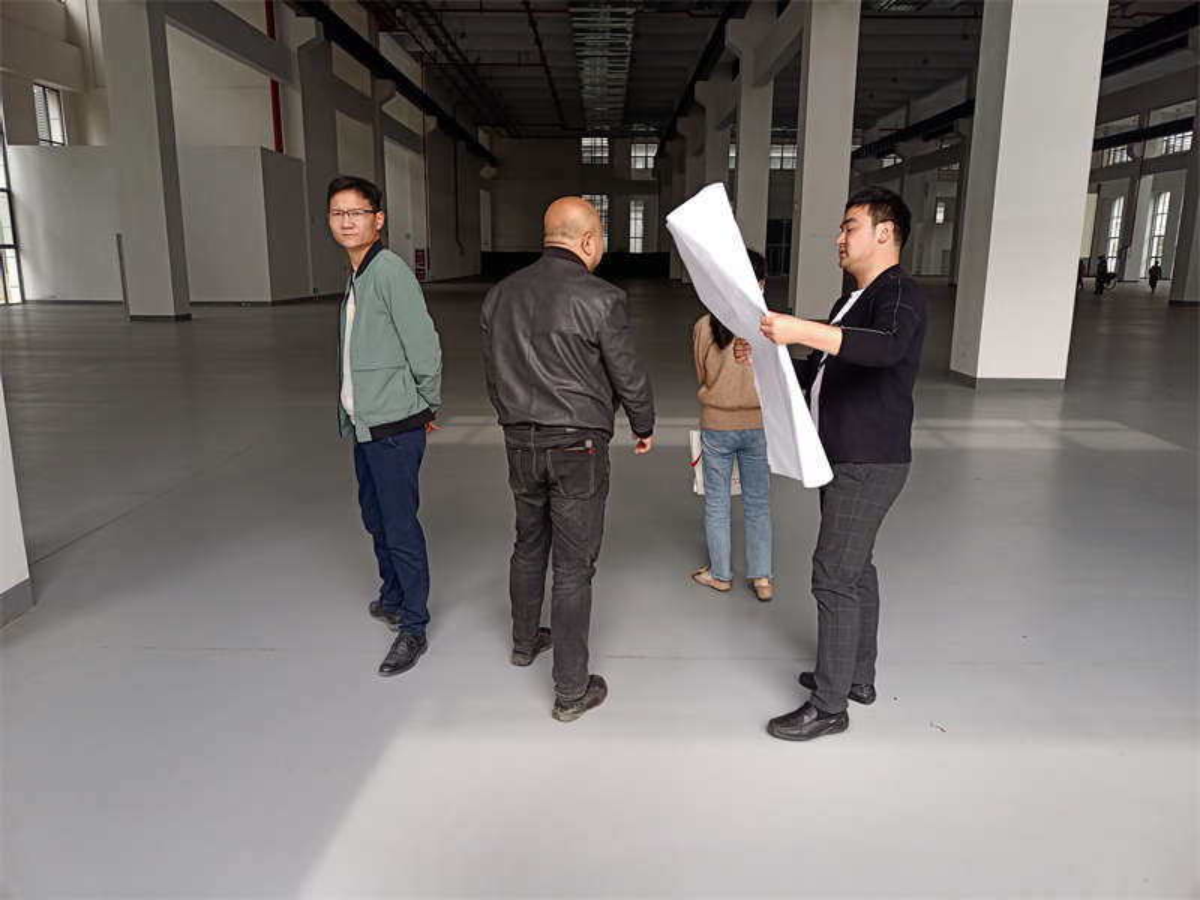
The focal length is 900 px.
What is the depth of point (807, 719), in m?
2.928
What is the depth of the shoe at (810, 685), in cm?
325.3
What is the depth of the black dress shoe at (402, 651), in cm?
346.3
